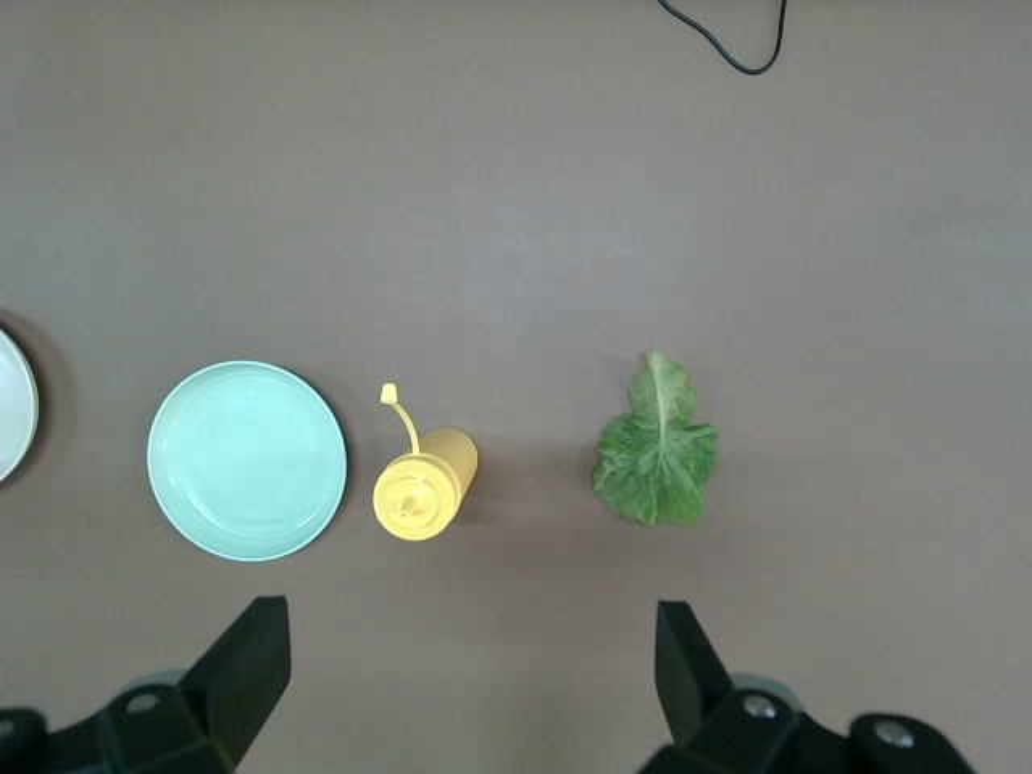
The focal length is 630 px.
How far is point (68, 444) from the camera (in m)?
0.637
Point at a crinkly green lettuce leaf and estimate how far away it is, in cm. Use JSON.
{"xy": [657, 458], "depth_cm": 59.8}
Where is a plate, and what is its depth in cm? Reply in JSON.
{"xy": [245, 444], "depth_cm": 62.2}
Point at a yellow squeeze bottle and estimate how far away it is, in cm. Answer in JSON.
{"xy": [421, 491], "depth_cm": 44.9}
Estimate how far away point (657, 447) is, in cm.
59.6
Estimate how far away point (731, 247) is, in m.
0.596
